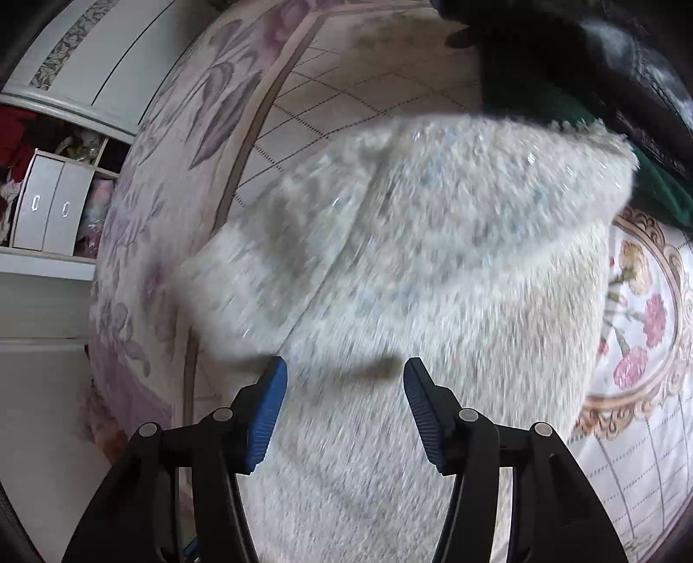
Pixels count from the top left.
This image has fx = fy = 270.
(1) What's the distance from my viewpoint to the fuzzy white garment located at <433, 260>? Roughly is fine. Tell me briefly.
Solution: Somewhere near 4 inches.
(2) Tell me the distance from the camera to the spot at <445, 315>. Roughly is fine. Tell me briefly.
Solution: Roughly 4 inches from the viewpoint.
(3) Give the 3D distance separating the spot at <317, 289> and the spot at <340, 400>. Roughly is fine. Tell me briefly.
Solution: 2 inches
